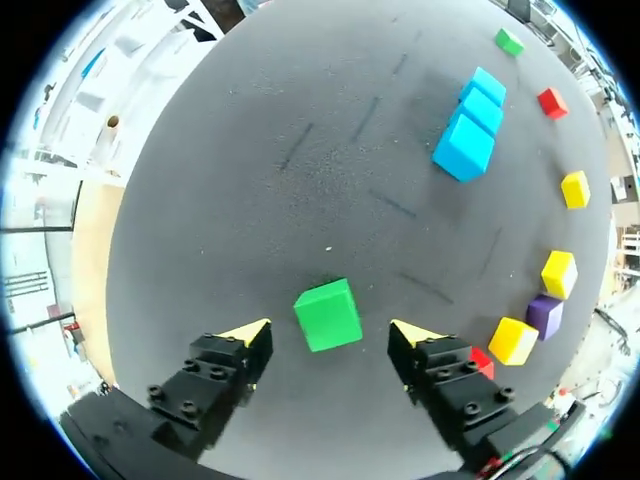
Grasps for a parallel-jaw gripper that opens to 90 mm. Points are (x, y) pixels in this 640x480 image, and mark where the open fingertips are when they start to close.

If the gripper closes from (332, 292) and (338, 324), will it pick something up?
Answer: No

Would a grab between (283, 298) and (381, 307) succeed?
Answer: Yes

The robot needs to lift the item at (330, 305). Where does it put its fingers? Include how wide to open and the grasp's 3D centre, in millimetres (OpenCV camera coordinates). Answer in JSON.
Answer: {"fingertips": [[292, 320], [372, 297]], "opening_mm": 54, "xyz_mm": [1, 41, 128]}

